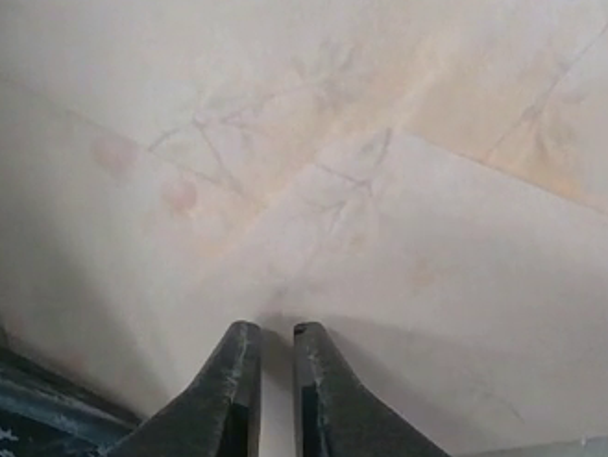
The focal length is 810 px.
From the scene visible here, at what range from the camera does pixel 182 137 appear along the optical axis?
0.152m

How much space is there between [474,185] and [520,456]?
5.3 cm

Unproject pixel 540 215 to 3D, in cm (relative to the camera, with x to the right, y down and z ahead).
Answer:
(4.2, -0.2, 14.5)

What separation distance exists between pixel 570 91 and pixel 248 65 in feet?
0.187

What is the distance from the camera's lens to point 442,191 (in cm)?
14.6

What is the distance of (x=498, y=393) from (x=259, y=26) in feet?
0.266

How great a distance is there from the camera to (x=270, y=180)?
15.0cm

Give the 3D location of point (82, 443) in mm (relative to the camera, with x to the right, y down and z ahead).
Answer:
(-40, 39, 143)

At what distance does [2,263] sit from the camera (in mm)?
163

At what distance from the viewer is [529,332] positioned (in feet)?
0.487

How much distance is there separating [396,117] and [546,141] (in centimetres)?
2.7

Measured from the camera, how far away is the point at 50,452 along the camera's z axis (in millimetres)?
140

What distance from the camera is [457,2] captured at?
141 mm

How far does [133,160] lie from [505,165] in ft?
0.227

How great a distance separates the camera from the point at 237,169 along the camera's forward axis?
15.1cm

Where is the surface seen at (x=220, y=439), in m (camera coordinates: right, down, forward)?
(-0.011, 0.027, 0.101)

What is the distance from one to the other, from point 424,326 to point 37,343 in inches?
3.12

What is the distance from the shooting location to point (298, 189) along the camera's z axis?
0.492 ft
